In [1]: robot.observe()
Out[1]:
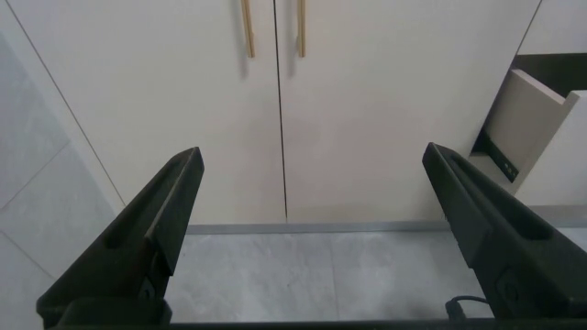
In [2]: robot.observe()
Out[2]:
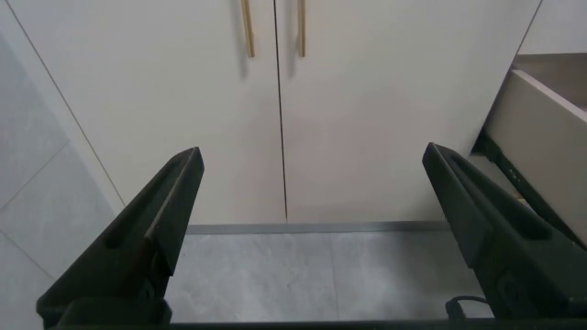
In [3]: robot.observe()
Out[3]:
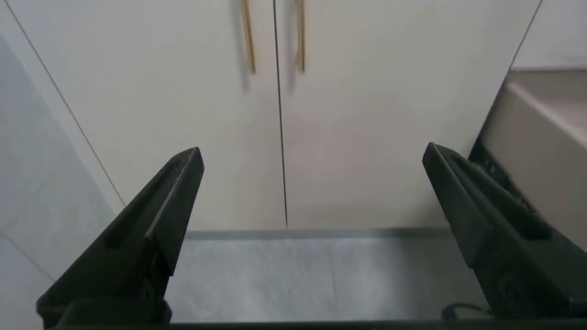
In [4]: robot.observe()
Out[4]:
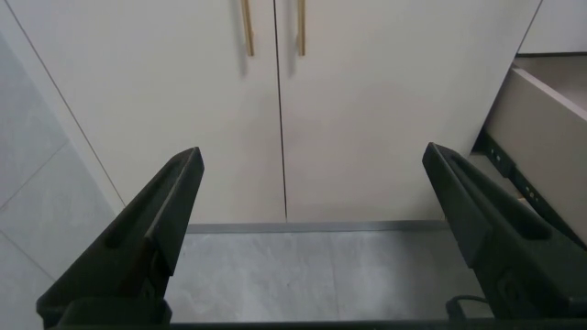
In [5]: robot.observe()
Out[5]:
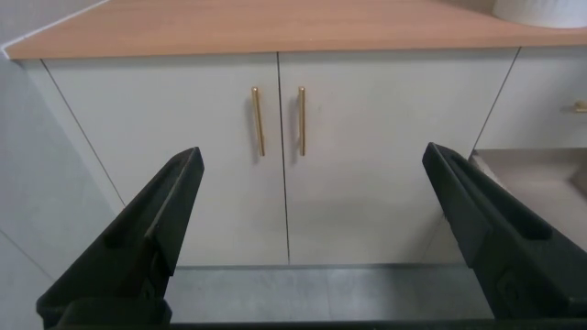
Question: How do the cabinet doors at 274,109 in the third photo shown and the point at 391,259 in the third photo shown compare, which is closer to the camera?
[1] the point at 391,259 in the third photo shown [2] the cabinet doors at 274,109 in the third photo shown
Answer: 2

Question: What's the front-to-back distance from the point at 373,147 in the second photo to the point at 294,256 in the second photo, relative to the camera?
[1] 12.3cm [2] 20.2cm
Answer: 2

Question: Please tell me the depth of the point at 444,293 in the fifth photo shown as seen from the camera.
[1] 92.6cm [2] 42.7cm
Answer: 1

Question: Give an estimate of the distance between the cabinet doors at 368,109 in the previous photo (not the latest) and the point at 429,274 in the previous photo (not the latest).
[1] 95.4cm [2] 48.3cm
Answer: 2

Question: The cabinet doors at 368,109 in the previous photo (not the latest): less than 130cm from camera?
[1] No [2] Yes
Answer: 2

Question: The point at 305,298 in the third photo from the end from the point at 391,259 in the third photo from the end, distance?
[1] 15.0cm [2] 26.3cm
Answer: 2

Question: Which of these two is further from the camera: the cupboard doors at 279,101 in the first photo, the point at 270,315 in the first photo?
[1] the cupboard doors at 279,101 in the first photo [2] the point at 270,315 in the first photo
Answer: 2

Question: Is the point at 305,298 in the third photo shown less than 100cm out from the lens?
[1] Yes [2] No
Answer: 1

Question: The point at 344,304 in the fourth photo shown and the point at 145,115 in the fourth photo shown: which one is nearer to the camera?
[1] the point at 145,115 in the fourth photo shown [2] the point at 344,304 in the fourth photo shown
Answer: 1

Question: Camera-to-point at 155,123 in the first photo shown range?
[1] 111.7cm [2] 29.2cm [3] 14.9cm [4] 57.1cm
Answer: 4

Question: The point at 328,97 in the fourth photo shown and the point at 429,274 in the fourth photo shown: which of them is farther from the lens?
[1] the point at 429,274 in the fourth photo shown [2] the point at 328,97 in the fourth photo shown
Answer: 1

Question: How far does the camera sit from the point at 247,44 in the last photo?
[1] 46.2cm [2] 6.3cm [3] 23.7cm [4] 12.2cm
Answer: 1

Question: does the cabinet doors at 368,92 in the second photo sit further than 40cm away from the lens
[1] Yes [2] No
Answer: 1

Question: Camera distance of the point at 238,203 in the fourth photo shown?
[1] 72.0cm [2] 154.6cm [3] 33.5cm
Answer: 1

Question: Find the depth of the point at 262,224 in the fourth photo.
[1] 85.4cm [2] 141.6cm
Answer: 1

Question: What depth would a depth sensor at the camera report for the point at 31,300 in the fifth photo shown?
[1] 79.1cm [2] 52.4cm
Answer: 2

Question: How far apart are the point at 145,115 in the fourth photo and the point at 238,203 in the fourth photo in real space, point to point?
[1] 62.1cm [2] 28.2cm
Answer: 2

